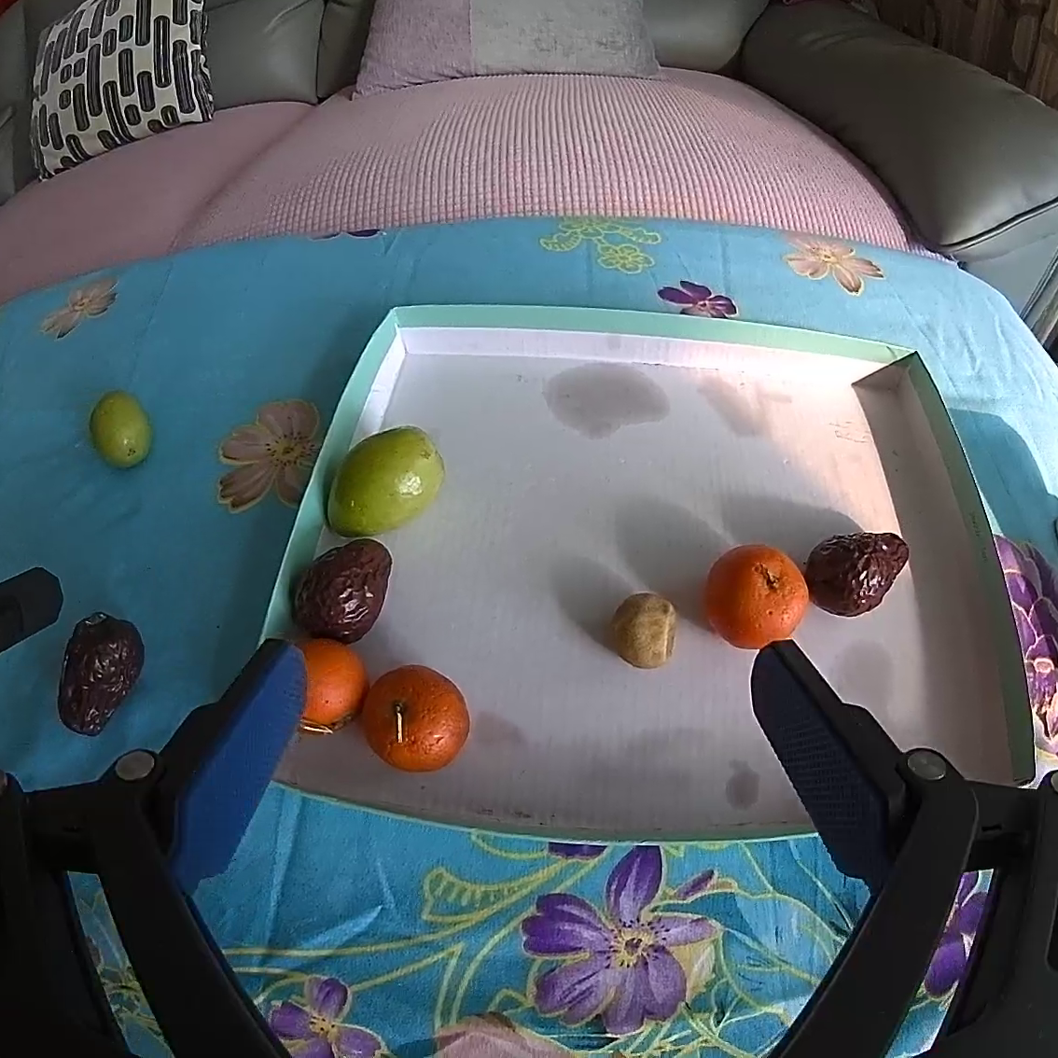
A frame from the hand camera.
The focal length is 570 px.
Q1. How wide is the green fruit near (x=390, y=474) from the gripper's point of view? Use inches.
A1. Approx. 2.0 in.

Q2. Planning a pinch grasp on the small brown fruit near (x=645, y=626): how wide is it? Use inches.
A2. Approx. 0.9 in.

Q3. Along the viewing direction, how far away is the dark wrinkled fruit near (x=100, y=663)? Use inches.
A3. Approx. 7.0 in.

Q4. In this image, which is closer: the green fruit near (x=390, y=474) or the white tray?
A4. The green fruit.

